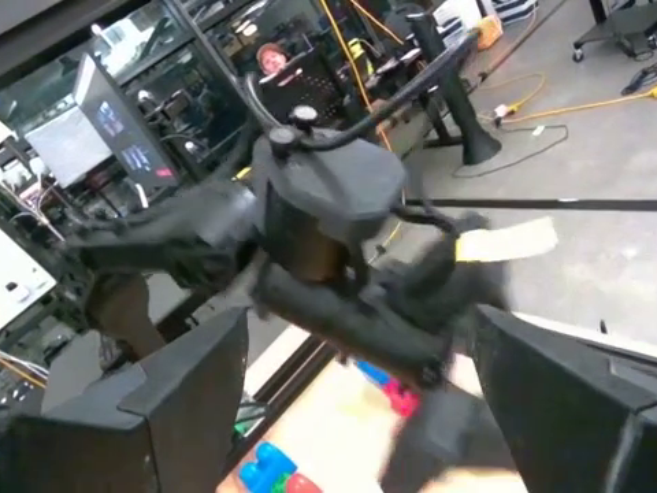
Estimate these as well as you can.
I'd like to know the distance between the surface at (646, 107) and the surface at (456, 158).

Roughly 1.18m.

From this vantage point, how far off is the surface at (423, 293)?

About 0.25m from the camera.

What's the depth of the surface at (383, 318) in this frame?

Roughly 0.26m from the viewpoint.

